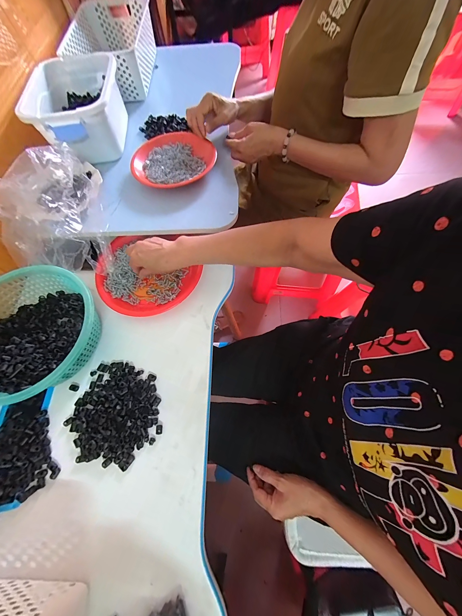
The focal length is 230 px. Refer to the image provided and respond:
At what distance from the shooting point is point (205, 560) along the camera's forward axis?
1.101ft

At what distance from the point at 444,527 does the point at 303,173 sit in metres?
0.646

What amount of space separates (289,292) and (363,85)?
0.682 m

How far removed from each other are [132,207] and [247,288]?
72.0 centimetres

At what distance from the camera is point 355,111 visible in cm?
39.3

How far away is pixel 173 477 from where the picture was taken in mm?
369

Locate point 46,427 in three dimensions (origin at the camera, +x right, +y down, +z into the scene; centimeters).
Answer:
(-33.0, 21.4, 41.2)

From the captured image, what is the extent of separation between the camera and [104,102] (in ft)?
1.658

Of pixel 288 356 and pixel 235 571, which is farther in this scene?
pixel 235 571

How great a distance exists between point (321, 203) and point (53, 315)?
0.691 m

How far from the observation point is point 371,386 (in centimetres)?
24.8

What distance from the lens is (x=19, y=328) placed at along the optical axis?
0.458 metres

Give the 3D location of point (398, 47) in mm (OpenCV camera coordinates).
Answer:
(333, -516, 456)

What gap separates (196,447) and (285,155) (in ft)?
2.037

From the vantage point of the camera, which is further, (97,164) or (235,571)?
(235,571)

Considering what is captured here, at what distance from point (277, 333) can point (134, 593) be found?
0.481m

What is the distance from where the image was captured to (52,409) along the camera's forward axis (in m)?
0.424

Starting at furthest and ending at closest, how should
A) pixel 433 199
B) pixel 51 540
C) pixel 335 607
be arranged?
pixel 335 607, pixel 51 540, pixel 433 199

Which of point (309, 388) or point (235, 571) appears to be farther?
point (235, 571)

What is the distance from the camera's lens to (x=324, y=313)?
42.05 inches

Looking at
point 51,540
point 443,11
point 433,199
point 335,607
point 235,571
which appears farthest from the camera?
point 235,571

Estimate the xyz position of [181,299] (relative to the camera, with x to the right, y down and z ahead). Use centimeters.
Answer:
(-10.3, -1.8, 48.0)

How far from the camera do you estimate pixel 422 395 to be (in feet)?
0.672
